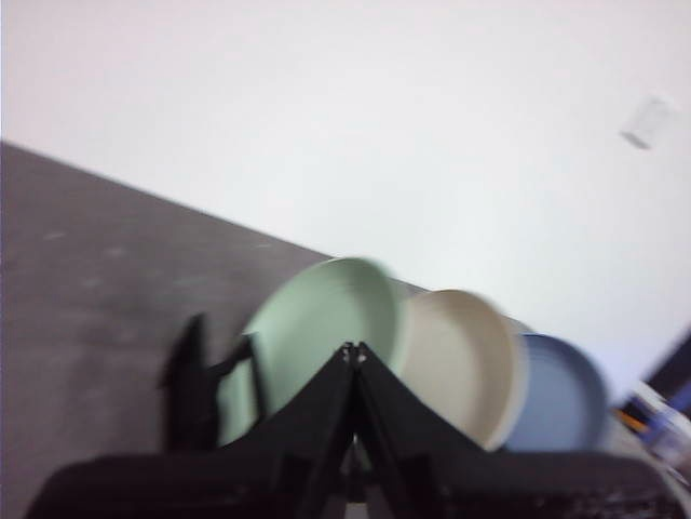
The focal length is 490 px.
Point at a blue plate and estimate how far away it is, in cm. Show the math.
Location: (563, 416)
Edges: (528, 392), (607, 405)
Size in the image = √((607 - 528)² + (405 - 392)²) = 80 px
True size ≈ 8.6 cm
Distance = focal length × true size / size in the image = 490 × 8.6 / 80 = 52.7 cm
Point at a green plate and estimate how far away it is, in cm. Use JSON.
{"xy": [343, 300], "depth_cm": 46.3}
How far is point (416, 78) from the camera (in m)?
0.787
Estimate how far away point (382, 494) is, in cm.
8.8
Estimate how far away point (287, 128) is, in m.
0.770
